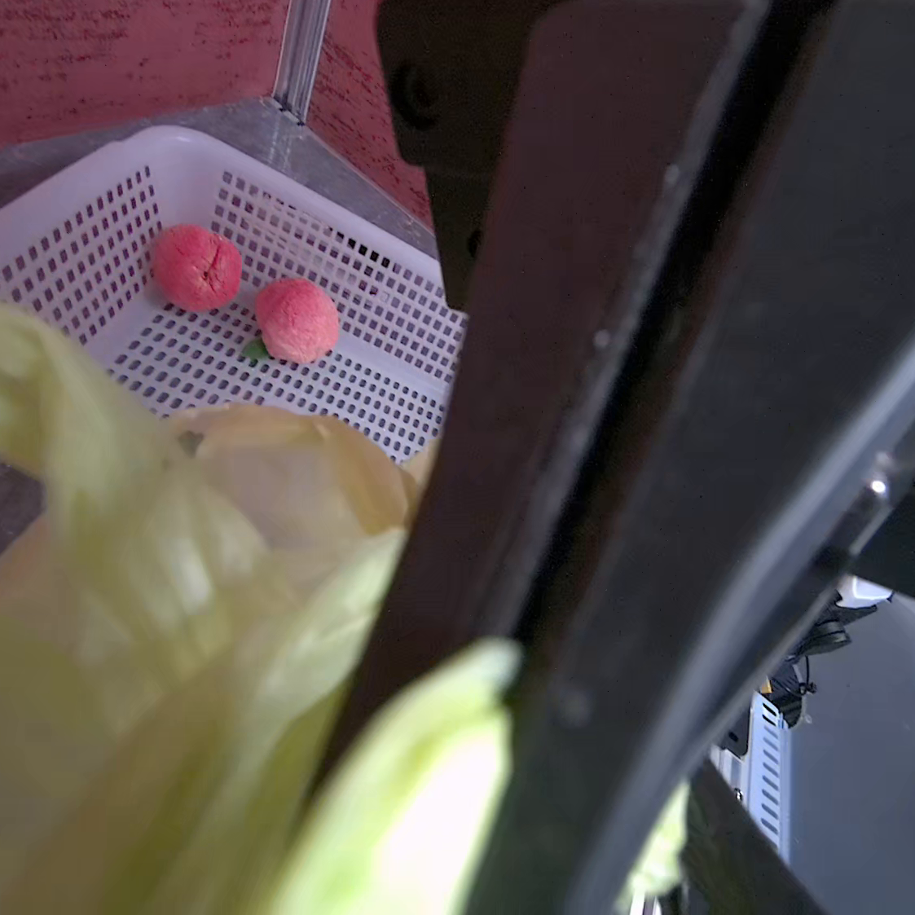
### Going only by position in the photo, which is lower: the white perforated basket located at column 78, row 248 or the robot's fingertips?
the robot's fingertips

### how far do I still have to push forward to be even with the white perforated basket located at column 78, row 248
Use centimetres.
approximately 30.6 cm

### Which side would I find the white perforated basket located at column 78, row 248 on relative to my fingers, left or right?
left

